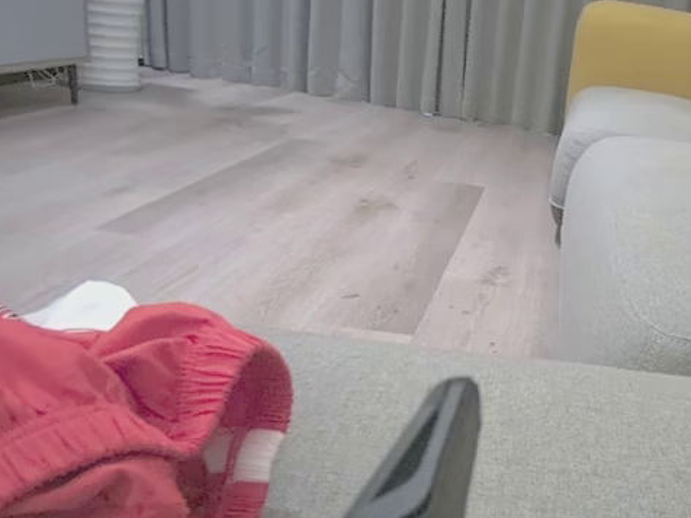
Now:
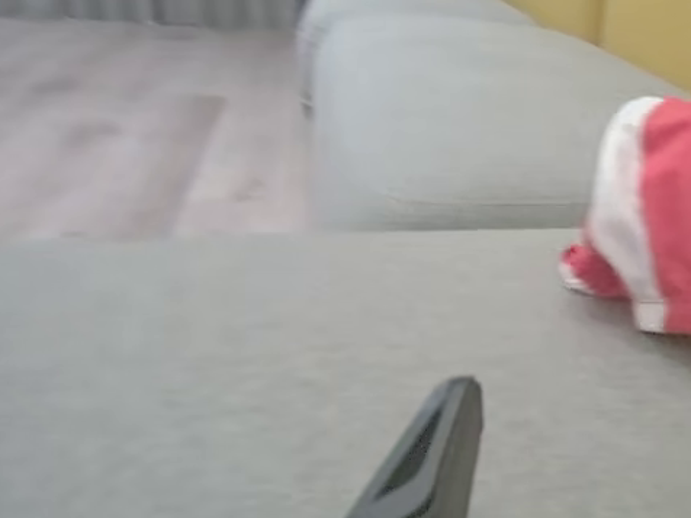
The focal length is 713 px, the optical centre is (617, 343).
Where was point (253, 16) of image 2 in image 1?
[512, 117]
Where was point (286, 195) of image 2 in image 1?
[524, 285]
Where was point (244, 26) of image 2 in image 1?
[504, 125]
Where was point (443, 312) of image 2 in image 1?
out of view
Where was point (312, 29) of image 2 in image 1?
[571, 142]
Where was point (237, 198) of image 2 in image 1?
[482, 282]
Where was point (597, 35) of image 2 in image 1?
out of view
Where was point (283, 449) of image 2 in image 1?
out of view
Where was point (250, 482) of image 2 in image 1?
out of view
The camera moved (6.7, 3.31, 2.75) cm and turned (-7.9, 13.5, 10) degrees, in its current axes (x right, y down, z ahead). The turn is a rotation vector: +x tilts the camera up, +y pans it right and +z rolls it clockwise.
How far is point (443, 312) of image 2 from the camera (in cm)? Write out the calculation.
Match in image 1: out of view, so can't triangulate
Depth by eye ≈ 32.9 cm
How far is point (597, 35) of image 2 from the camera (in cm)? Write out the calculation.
Match in image 1: out of view, so can't triangulate
Depth by eye ≈ 166.3 cm
